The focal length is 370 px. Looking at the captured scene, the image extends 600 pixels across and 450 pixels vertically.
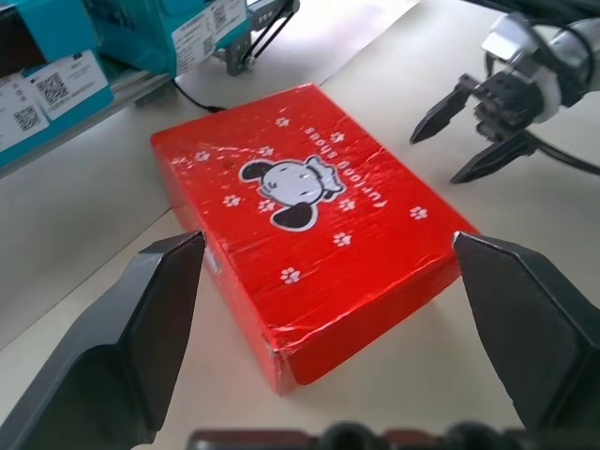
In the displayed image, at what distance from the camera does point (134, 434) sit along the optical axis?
0.245ft

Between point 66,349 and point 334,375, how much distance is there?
9.02 inches

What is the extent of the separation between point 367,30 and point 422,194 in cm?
41.9

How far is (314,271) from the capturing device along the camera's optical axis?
223 millimetres

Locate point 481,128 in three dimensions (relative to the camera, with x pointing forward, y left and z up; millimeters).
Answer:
(372, -183, 98)

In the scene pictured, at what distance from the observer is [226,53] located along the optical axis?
0.460 m

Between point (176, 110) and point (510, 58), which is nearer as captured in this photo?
point (510, 58)

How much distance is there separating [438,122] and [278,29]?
0.854 ft

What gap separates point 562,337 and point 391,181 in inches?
8.50

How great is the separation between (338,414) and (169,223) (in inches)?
8.64

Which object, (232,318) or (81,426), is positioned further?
(232,318)

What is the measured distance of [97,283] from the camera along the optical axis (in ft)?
1.001

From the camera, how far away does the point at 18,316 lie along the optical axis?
0.286 meters

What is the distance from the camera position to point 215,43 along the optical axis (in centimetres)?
38.2

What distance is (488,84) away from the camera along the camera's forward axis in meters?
0.346

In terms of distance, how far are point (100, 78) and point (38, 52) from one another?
0.169 feet

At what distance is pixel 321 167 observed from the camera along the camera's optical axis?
27.9cm

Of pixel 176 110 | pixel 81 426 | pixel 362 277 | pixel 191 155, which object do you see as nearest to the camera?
pixel 81 426

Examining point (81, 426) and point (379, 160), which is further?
point (379, 160)

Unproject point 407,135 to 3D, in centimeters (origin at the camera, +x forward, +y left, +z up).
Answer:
(41.9, -12.1, 10.2)

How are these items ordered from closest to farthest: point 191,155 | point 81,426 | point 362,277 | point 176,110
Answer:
point 81,426 → point 362,277 → point 191,155 → point 176,110

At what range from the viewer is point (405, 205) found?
256mm

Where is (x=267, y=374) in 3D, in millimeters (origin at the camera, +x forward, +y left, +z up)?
(246, 22, -100)
